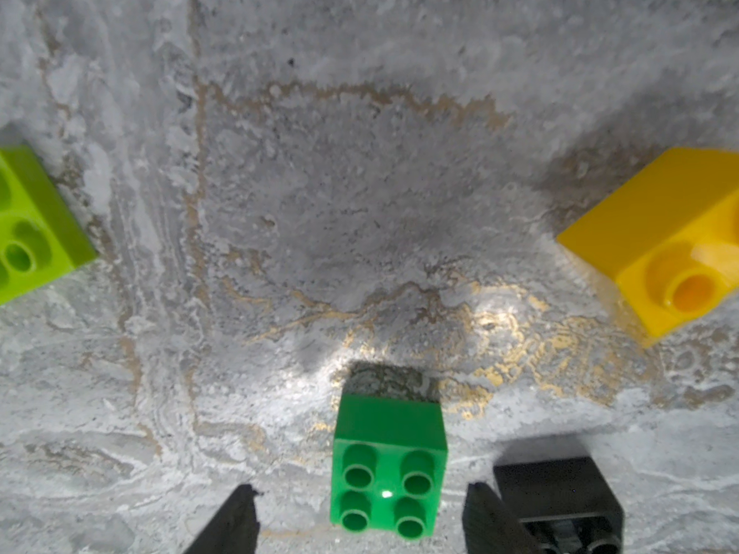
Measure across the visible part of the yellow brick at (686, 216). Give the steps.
Physical size ≈ 3.3 cm
Endpoints: (652, 161), (733, 291)
Apparent size = √((733 - 652)² + (291 - 161)²) = 153 px
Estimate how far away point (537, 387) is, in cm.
11.4
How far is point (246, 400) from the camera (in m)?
0.124
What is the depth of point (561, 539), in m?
0.110
